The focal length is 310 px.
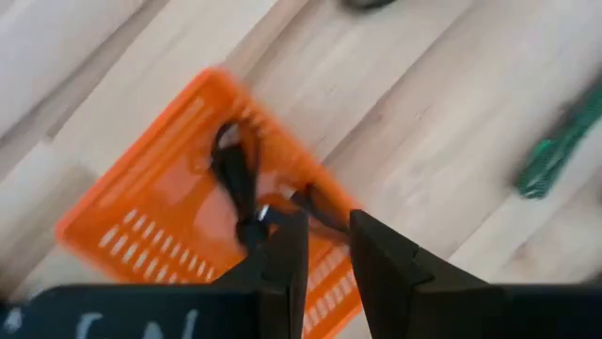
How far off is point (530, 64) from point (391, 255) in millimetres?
254

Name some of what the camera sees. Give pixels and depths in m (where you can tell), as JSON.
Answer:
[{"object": "orange basket", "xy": [141, 234], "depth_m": 0.184}, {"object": "black USB cable", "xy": [235, 174]}]

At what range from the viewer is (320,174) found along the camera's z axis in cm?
16.3

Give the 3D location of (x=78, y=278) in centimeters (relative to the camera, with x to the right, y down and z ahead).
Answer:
(-15.2, 7.2, 20.4)

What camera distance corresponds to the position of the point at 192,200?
8.00 inches

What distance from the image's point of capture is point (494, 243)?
0.875 ft

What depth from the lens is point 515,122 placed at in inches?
9.69

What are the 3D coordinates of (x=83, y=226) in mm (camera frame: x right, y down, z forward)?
(-110, 27, 150)

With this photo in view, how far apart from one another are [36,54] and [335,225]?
0.206m

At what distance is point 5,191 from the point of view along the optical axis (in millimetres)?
185

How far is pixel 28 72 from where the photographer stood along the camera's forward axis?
0.575 ft

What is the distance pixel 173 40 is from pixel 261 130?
0.078 meters

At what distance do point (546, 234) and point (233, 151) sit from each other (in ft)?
0.949

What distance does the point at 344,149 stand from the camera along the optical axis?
0.222 metres

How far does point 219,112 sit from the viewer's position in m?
0.179

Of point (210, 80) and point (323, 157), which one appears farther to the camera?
point (323, 157)

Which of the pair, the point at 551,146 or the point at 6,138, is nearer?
the point at 6,138

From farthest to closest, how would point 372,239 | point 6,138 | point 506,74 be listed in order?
point 506,74 → point 6,138 → point 372,239
